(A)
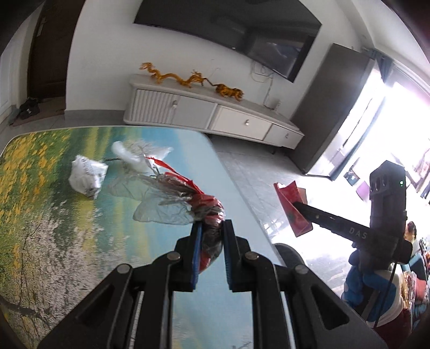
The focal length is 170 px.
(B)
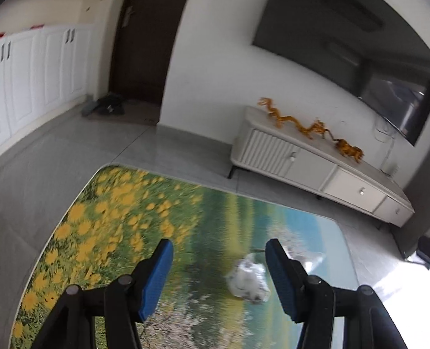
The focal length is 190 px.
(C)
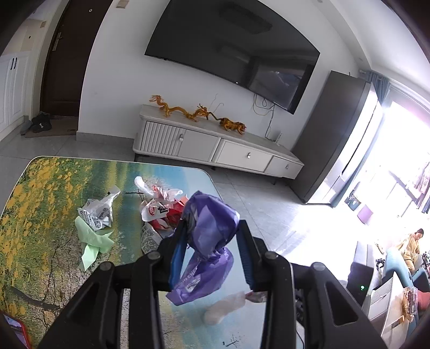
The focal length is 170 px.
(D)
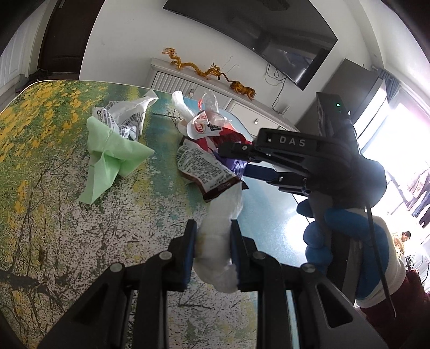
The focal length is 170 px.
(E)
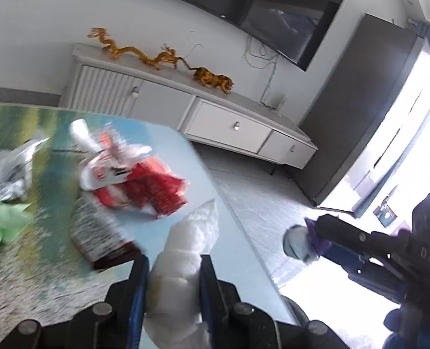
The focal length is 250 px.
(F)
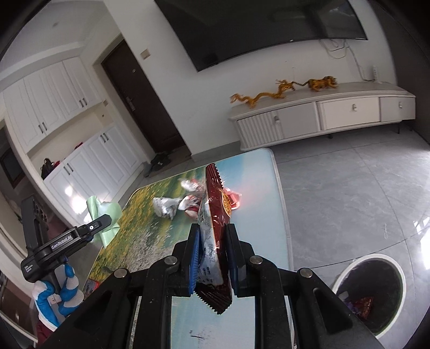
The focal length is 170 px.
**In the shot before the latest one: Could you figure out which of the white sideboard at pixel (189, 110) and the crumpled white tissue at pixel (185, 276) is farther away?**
the white sideboard

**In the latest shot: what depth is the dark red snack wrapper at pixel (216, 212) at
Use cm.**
11.7 centimeters

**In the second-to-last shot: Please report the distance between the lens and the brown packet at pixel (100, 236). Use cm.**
19.3 centimeters

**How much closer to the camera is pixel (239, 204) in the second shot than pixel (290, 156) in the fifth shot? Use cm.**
148.8 centimeters

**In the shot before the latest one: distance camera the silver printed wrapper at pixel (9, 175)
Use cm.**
18.6 centimeters

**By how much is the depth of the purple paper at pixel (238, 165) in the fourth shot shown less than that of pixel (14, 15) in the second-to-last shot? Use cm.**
55.2 centimeters

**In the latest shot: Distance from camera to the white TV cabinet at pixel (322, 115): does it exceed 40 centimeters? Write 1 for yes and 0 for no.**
1

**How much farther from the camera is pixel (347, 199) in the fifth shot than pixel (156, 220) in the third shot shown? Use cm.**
182.8 centimeters

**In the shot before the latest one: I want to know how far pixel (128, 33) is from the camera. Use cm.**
110.5 centimeters

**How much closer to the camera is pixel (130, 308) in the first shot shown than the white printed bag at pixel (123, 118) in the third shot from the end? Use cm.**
11.3 centimeters

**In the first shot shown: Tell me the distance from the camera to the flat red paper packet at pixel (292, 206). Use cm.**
19.1 centimeters

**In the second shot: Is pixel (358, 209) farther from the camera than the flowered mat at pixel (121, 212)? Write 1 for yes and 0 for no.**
1

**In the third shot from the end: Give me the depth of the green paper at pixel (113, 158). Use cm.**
12.5 centimeters

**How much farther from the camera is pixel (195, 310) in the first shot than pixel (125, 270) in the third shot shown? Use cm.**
8.8 centimeters

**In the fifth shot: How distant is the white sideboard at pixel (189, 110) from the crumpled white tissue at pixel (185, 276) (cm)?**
124.8 centimeters

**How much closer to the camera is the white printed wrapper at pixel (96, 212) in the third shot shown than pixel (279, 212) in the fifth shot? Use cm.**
131.0 centimeters

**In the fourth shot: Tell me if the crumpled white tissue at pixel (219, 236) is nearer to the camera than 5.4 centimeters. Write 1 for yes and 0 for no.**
0

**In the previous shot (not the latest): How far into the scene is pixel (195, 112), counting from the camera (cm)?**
130.3 centimeters

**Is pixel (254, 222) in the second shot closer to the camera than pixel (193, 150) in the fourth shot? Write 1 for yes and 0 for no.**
0

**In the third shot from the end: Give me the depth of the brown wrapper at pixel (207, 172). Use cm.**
17.2 centimeters

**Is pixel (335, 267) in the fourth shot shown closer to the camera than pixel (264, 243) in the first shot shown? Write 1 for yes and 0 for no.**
1

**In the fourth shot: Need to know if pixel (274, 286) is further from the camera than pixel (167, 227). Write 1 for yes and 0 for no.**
0

